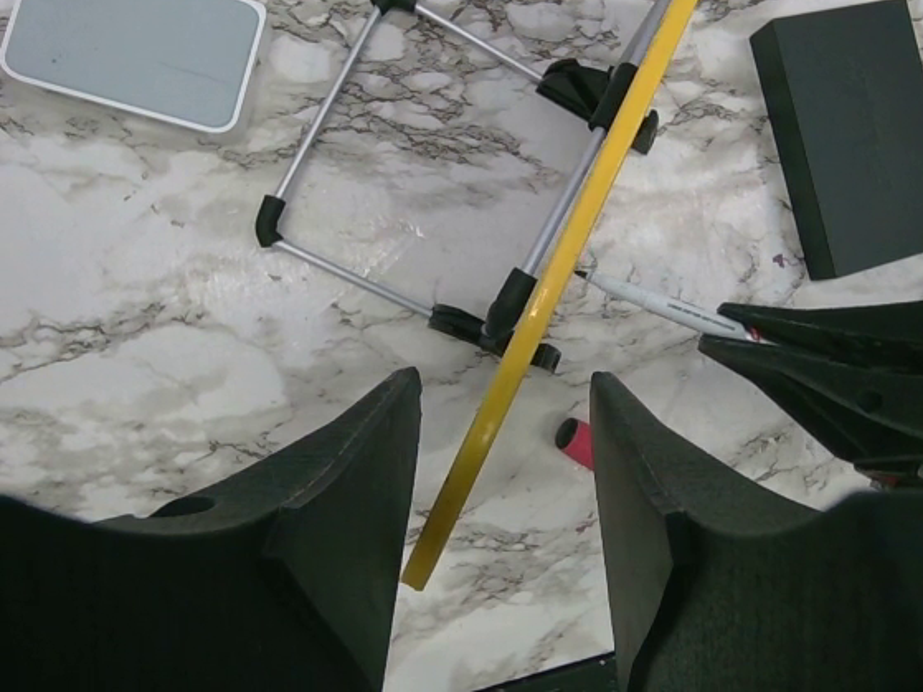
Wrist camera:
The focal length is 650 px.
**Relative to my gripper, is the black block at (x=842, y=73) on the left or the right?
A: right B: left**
A

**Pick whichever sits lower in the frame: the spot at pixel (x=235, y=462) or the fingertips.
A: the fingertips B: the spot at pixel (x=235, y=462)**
B

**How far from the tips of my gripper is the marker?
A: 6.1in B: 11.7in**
A

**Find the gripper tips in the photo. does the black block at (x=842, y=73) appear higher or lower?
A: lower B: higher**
B

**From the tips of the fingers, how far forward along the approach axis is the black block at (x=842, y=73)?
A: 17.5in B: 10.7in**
B

